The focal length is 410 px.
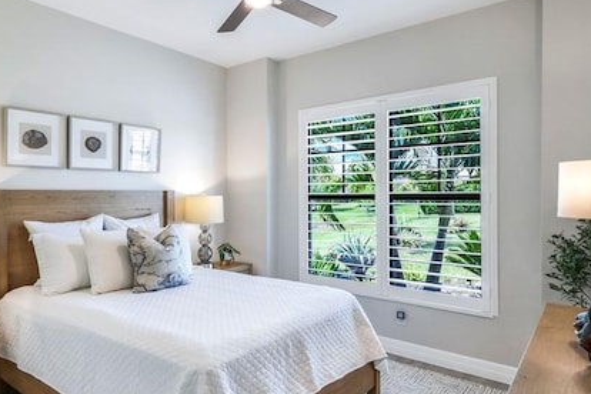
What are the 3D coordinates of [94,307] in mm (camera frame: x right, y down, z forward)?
(-1107, 609, 2126)

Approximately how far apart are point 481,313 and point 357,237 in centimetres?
113

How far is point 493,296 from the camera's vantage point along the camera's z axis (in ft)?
10.5

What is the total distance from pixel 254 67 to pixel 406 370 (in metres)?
3.18

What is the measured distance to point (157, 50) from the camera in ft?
12.2

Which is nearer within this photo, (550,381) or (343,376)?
(550,381)

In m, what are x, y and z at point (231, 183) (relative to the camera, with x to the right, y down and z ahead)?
(-0.72, -0.15, 4.44)

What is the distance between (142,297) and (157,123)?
6.36ft

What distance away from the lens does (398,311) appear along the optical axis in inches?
141

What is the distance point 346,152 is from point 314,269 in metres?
1.19

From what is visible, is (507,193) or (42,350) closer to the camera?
(42,350)

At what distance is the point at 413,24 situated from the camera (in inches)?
139

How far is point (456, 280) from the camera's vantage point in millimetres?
3341

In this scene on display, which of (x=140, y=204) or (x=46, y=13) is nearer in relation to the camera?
(x=46, y=13)

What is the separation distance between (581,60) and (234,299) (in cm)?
264

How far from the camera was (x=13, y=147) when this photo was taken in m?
2.68

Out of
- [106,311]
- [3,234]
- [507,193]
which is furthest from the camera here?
[507,193]

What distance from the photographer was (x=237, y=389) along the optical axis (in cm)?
160

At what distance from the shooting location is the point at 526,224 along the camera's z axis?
10.2ft

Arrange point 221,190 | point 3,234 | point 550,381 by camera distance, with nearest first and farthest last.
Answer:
point 550,381
point 3,234
point 221,190

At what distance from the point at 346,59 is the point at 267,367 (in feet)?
9.86

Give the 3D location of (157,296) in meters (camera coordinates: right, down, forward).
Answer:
(-0.86, 0.61, 2.42)

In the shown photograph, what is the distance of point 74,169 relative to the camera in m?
3.06
